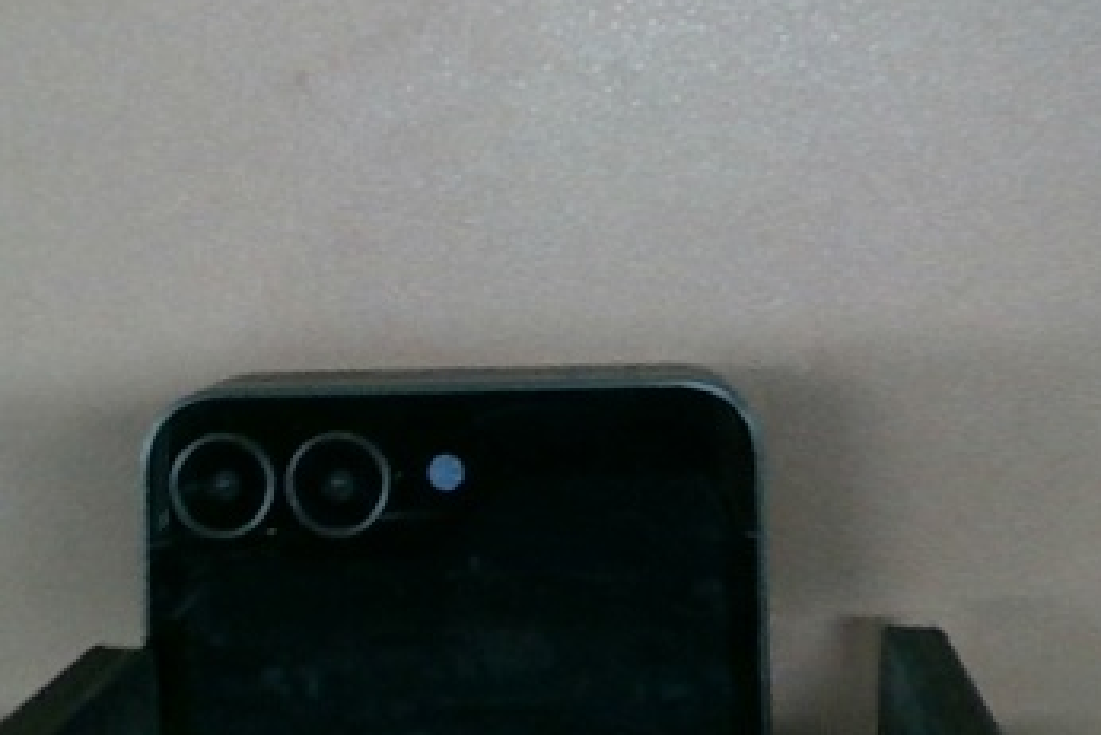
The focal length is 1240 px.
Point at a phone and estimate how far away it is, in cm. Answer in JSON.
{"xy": [453, 606], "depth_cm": 13.9}
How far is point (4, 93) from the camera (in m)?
0.155
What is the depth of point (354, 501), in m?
0.139
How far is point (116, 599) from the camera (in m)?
0.154
